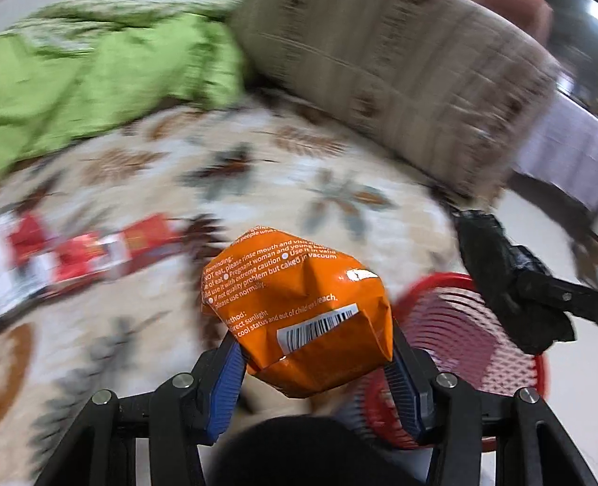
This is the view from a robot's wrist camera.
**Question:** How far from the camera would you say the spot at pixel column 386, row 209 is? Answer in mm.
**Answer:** Estimated at 398 mm.

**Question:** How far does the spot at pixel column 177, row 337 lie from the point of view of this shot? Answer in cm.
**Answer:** About 22.4 cm from the camera.

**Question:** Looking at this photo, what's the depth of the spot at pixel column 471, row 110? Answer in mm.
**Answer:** Roughly 358 mm.

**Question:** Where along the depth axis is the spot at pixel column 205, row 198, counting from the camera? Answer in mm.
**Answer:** Roughly 371 mm.

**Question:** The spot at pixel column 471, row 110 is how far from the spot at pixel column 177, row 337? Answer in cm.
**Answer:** Close to 48.8 cm.

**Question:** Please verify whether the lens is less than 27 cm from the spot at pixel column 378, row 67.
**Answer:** no

